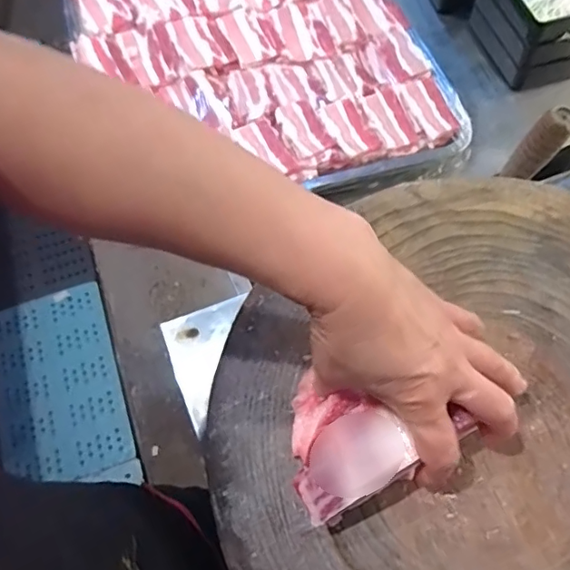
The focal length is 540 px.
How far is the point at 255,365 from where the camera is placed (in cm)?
38.3

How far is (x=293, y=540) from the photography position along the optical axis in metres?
0.33

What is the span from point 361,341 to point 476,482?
0.15 meters

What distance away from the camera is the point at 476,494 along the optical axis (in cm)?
34.0

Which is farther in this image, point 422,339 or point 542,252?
point 542,252

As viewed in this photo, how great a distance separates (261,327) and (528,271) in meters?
0.21

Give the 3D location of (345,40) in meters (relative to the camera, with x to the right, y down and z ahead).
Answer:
(0.070, -0.280, 0.631)

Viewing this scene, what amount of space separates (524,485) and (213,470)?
0.20m

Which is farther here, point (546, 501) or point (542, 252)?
point (542, 252)

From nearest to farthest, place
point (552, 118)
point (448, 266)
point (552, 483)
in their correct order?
point (552, 483), point (448, 266), point (552, 118)

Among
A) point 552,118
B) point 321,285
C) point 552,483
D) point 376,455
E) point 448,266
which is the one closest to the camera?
point 321,285

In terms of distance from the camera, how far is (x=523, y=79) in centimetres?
60.3

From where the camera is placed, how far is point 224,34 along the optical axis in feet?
2.10

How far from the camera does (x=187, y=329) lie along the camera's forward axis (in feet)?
1.69

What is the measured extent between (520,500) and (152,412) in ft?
3.27

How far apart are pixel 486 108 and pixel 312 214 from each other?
0.44 meters

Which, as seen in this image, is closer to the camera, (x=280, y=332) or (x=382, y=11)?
(x=280, y=332)

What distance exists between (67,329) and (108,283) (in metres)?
0.16

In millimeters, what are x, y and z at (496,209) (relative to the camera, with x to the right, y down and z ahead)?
(170, -60, 434)

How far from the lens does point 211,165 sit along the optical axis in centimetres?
24.0

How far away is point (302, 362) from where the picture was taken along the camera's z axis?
1.260 feet

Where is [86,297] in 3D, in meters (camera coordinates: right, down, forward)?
(-0.505, 0.035, 1.372)

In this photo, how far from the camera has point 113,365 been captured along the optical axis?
4.202 ft
